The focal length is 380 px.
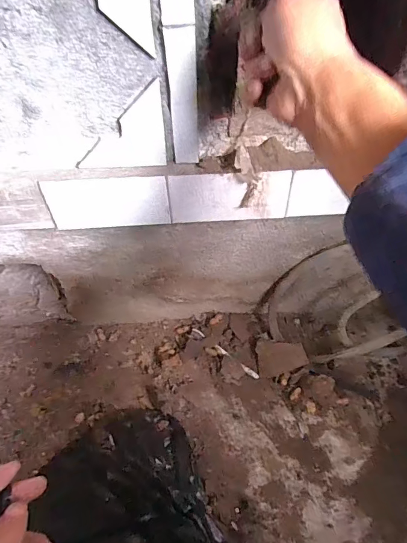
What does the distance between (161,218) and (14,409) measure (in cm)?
46.0

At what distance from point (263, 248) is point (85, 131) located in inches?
12.46

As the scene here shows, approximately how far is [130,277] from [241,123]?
32.9cm

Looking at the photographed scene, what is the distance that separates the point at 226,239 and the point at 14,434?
494 mm

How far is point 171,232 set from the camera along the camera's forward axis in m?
0.556

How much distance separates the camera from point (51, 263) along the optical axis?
600 millimetres

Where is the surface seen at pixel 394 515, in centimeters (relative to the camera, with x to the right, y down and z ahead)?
(28.9, 36.9, 57.3)

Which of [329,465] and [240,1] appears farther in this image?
[329,465]

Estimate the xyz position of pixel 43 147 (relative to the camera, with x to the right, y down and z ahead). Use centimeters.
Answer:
(-17.8, -13.9, 42.2)

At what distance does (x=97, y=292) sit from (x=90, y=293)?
0.044 feet

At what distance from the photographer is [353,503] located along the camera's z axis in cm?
58.4

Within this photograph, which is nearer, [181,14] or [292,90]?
[292,90]

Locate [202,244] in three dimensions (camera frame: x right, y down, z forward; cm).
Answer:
(-0.1, -4.1, 58.5)

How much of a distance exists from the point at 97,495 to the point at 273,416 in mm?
315

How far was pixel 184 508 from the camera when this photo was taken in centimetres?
49.7

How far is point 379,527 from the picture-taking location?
1.846 ft

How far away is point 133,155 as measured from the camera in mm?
434

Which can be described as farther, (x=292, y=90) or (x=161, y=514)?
(x=161, y=514)

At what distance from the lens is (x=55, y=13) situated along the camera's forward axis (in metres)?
0.316

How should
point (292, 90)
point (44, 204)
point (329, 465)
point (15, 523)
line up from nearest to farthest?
1. point (292, 90)
2. point (15, 523)
3. point (44, 204)
4. point (329, 465)

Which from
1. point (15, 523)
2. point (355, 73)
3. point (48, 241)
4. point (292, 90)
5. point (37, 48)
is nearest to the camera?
point (355, 73)

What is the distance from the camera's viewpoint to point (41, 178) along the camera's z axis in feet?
1.430

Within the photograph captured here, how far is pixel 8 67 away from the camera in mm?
348
